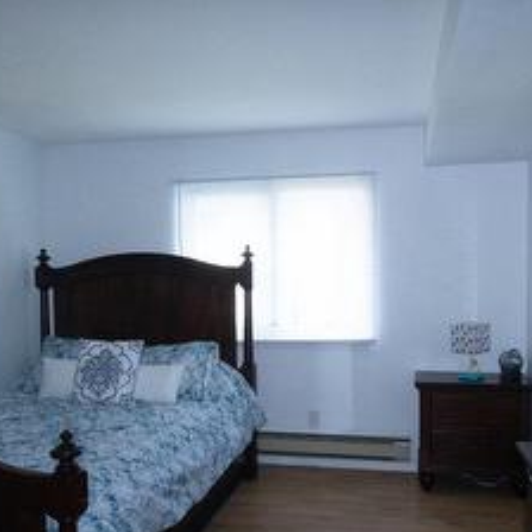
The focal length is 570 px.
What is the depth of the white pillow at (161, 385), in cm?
334.5
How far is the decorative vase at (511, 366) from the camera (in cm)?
352.8
